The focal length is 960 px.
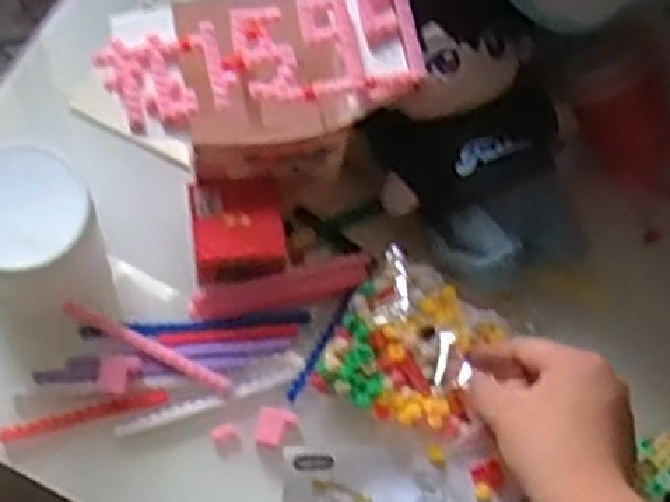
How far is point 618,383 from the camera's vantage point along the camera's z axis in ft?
1.667

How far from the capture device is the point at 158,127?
1.691ft

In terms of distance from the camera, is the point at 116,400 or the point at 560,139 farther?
the point at 560,139

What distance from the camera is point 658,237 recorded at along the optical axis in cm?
62.5

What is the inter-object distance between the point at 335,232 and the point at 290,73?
0.117 metres

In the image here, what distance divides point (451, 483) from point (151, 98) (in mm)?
275

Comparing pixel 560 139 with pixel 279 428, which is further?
pixel 560 139

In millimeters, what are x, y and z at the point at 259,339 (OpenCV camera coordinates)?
(-45, 53, 571)

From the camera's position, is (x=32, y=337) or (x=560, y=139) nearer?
(x=32, y=337)

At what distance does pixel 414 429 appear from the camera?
1.825 feet

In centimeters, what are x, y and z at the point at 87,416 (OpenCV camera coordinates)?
(-14.2, 9.5, 54.2)

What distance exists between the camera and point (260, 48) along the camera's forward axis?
20.85 inches

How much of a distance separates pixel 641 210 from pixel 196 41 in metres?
0.302

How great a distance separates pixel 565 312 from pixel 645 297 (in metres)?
0.058

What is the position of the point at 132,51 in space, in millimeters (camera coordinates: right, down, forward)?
(-111, -110, 522)

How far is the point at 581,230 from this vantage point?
2.018 feet

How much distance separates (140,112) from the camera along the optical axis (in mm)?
514

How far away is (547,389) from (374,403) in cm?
10.1

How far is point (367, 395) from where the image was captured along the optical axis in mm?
548

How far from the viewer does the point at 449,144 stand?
58.4 centimetres

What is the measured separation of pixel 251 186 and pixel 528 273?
6.89 inches
